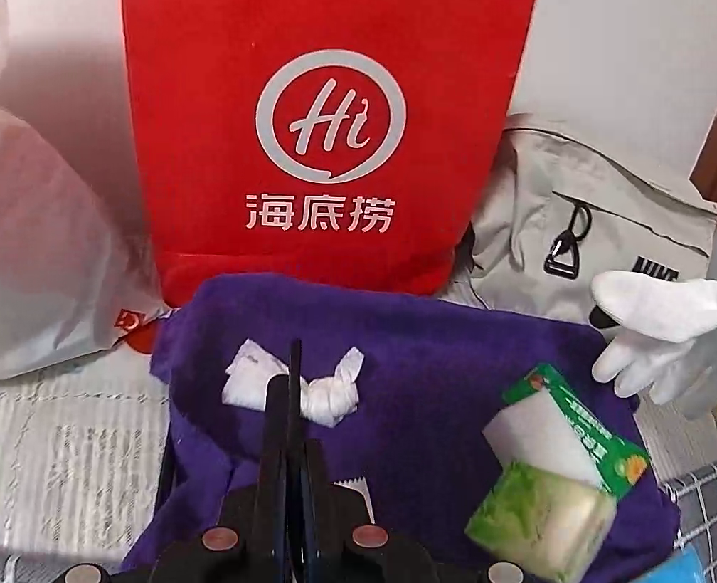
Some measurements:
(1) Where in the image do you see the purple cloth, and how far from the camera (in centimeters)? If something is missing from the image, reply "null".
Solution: 425,359, 31.9 centimetres
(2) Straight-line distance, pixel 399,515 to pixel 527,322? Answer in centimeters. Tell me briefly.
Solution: Best guess: 18.6 centimetres.
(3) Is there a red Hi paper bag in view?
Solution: yes
